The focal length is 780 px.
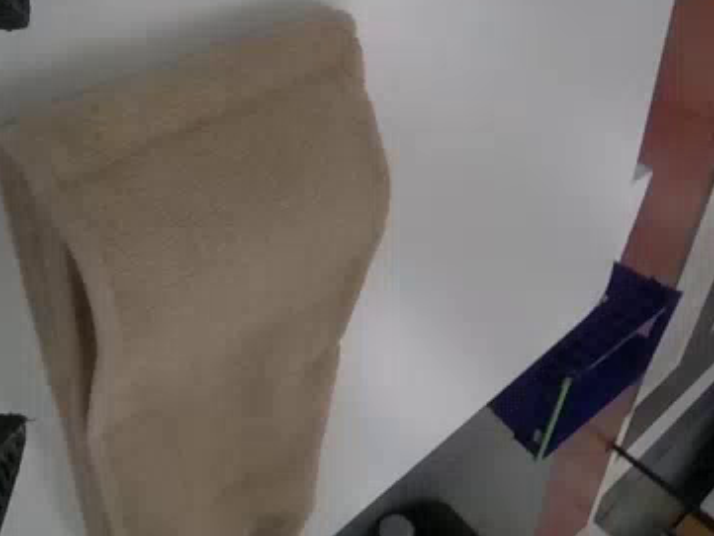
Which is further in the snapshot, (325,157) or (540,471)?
(540,471)

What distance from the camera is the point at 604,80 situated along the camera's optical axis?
1.956 ft

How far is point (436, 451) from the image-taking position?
3.314 meters

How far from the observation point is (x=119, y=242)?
0.998 ft

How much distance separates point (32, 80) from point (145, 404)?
0.176 m

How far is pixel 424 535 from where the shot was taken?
127.52 inches

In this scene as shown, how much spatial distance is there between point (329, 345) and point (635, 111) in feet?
1.206

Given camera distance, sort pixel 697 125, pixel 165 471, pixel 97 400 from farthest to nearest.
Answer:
pixel 697 125 > pixel 165 471 > pixel 97 400

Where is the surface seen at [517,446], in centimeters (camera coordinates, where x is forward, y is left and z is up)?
(402.9, -81.0, -90.0)

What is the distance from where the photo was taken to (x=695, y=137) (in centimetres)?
332.3

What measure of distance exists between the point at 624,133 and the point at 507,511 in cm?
428.1

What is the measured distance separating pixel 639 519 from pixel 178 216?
8.729 meters

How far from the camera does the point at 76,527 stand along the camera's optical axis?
467mm

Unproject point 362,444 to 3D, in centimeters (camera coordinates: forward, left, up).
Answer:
(67.6, -0.5, -15.0)

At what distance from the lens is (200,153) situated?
0.323m

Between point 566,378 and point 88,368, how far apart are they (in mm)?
1846

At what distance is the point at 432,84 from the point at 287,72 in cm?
14.3

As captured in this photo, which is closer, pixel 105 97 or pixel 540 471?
pixel 105 97

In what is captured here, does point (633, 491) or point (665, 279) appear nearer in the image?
point (665, 279)

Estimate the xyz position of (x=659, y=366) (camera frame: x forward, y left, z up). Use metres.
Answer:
(5.299, -2.024, -0.657)

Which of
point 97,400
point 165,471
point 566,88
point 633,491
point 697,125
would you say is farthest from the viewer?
point 633,491

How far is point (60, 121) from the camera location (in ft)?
0.944

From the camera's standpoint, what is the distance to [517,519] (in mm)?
4904
